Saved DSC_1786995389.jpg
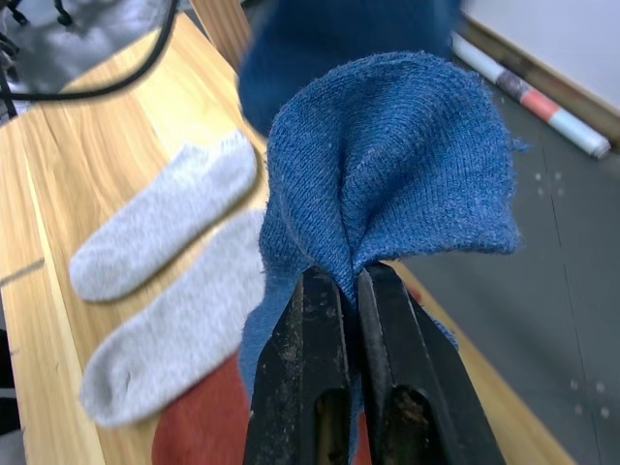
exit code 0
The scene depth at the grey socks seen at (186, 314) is 272 millimeters.
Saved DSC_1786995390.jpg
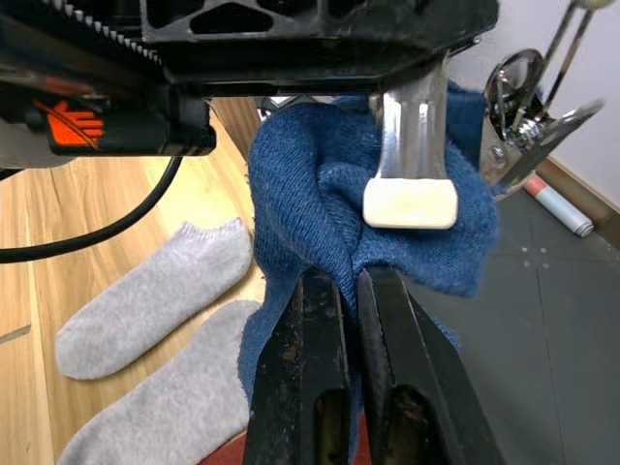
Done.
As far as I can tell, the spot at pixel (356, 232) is 96 millimeters from the camera.
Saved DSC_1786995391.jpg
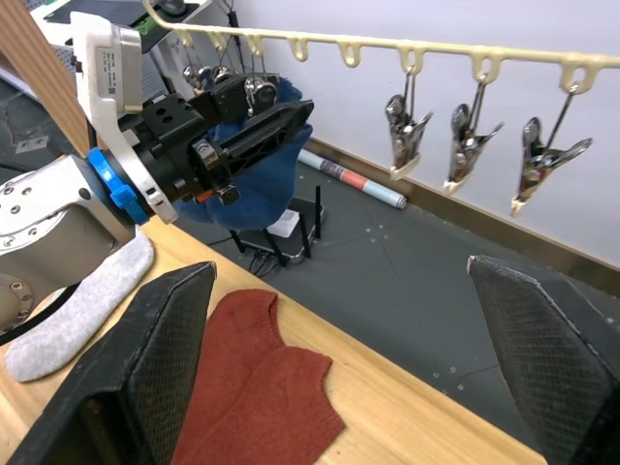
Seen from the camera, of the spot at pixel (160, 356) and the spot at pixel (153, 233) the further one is the spot at pixel (153, 233).
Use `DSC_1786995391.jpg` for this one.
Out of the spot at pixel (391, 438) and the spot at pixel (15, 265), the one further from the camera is the spot at pixel (391, 438).
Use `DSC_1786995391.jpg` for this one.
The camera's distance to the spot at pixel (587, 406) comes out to 61 millimeters.
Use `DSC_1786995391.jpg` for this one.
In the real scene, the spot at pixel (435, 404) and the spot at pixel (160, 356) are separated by 313 millimeters, point to point.
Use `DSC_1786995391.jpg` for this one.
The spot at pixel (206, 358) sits 360 millimeters from the camera.
